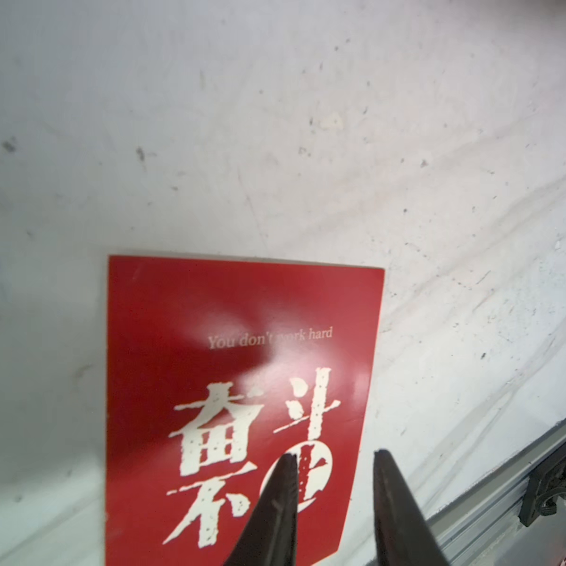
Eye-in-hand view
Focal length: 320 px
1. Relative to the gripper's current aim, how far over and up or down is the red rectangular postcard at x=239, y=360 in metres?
left: 0.031; up: 0.017
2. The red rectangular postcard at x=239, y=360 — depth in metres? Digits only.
0.109
